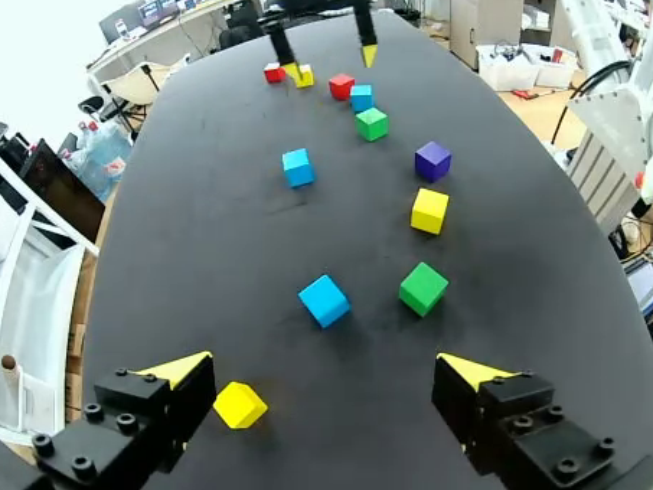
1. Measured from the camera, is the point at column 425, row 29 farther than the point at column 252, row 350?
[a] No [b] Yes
[b] Yes
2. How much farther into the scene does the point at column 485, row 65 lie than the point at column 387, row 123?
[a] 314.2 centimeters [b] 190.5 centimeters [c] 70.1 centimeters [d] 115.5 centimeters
[d] 115.5 centimeters
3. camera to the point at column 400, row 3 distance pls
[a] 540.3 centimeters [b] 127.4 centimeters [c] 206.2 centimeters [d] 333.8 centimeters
[c] 206.2 centimeters
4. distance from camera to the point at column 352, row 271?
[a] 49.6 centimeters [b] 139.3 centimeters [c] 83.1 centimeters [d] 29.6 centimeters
[d] 29.6 centimeters
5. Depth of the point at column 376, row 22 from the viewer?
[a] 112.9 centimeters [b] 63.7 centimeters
[b] 63.7 centimeters
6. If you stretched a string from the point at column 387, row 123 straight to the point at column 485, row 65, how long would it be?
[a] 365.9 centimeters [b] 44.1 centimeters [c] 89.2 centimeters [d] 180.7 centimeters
[d] 180.7 centimeters
